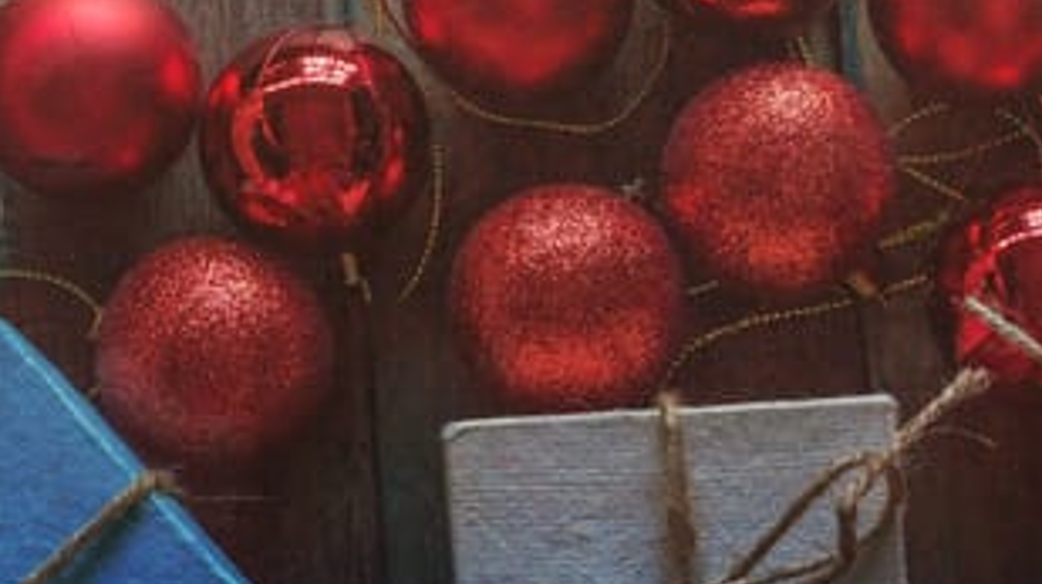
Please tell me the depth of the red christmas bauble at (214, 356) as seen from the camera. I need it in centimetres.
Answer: About 67.2 cm from the camera.
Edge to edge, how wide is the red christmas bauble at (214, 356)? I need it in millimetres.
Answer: That'd be about 50 mm.
